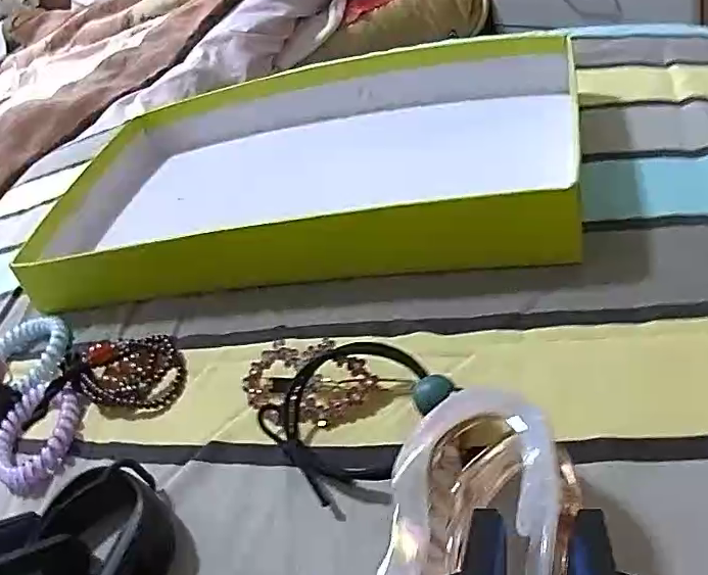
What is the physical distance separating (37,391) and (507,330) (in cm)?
20.5

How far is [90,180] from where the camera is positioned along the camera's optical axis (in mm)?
356

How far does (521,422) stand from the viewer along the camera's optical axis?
12.8cm

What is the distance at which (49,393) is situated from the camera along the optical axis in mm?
249

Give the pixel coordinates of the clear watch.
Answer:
[465,494]

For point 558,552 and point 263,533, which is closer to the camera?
point 558,552

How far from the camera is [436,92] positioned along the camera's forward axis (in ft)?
1.099

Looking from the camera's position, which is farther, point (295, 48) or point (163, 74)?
point (295, 48)

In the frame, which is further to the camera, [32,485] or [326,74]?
[326,74]

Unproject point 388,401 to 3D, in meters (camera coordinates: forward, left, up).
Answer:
(0.195, -0.011, -0.035)

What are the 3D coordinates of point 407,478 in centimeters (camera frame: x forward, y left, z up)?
(13.4, -1.1, -4.2)

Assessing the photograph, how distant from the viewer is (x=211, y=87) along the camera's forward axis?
29.45 inches

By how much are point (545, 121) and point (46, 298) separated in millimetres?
265

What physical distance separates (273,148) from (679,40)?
0.845 ft

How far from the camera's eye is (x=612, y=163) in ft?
0.833

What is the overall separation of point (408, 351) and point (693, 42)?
0.288 m

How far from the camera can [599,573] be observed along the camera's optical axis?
0.084 meters

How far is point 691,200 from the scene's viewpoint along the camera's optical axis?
0.726 feet
